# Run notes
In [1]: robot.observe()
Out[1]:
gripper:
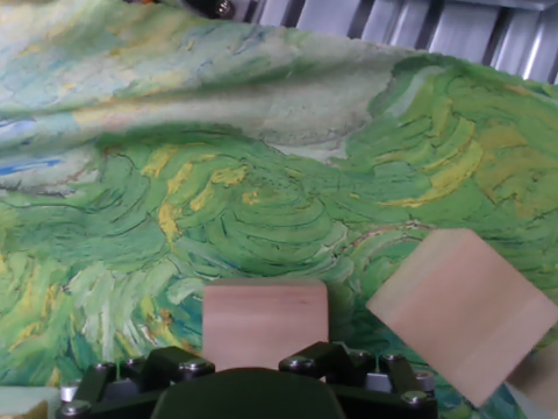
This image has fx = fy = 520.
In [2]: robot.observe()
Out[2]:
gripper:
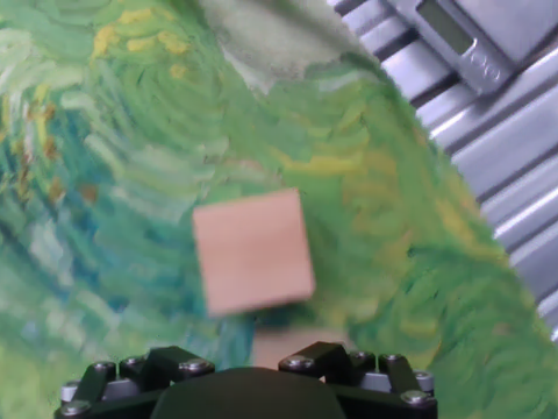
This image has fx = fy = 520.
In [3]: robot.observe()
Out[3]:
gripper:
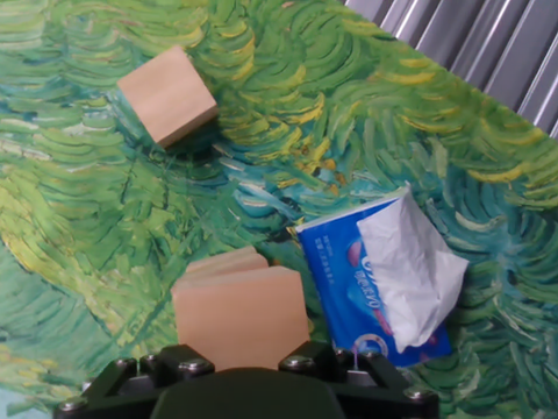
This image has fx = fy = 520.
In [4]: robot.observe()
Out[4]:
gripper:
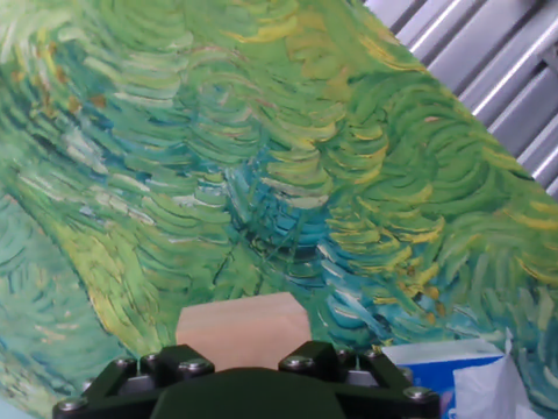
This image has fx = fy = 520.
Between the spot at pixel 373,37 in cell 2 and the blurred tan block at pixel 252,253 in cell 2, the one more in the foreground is the blurred tan block at pixel 252,253 in cell 2.
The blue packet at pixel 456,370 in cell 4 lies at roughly 44.3 centimetres from the camera.
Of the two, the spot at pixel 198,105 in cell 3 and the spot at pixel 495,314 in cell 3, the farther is the spot at pixel 495,314 in cell 3.
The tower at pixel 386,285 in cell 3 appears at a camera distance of 45.3 centimetres.
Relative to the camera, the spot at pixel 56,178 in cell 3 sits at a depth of 46.9 centimetres.
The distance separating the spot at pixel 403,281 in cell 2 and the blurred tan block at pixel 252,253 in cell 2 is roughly 11.6 centimetres.
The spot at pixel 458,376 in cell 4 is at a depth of 44.3 centimetres.
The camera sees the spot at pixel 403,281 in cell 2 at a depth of 33.5 centimetres.
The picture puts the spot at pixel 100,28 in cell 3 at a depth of 47.5 centimetres.
